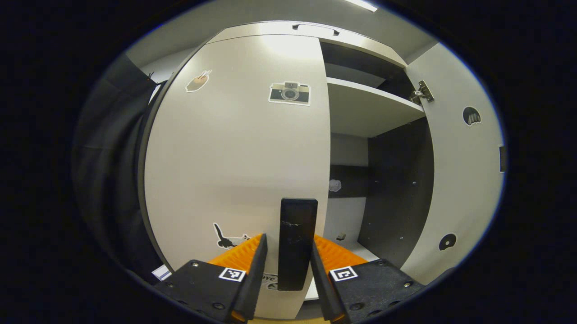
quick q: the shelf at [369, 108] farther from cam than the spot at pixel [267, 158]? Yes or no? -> Yes
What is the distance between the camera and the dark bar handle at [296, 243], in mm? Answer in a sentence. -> The dark bar handle at [296, 243] lies at roughly 118 millimetres from the camera.
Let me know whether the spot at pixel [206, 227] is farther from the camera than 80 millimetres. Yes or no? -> Yes
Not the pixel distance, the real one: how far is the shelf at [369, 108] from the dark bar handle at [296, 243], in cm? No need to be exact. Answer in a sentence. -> The actual distance between the shelf at [369, 108] and the dark bar handle at [296, 243] is close to 30 centimetres.
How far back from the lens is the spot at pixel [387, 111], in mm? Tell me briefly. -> The spot at pixel [387, 111] sits 238 millimetres from the camera.
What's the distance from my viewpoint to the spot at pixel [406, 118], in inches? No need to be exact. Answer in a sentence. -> Along the camera's viewing axis, the spot at pixel [406, 118] is 9 inches out.
